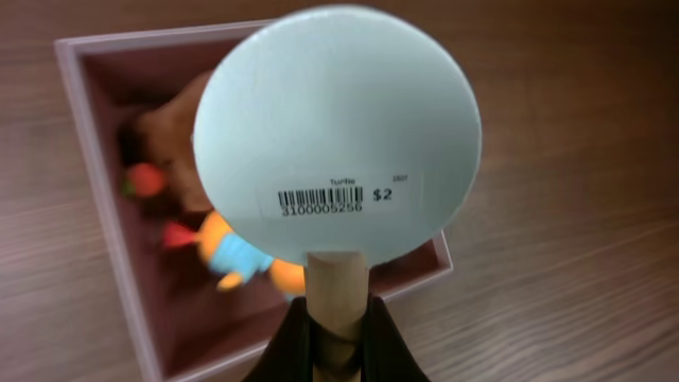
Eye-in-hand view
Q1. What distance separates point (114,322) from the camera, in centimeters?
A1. 24.6

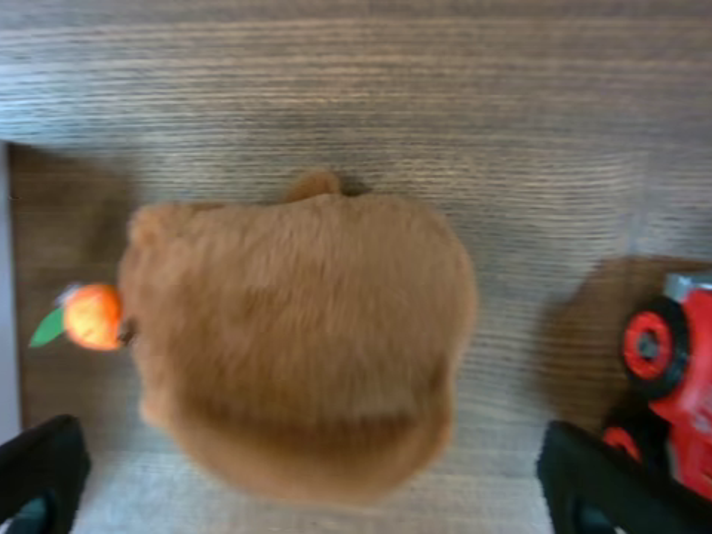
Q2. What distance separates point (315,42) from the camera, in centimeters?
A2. 17.4

